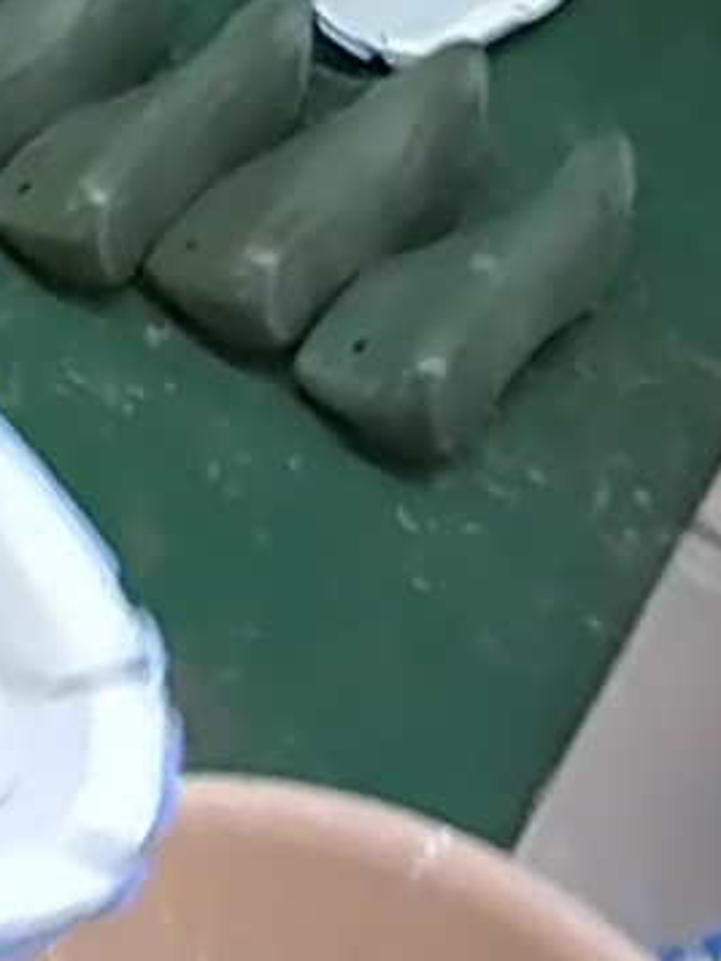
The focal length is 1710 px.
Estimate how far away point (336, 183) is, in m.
0.79
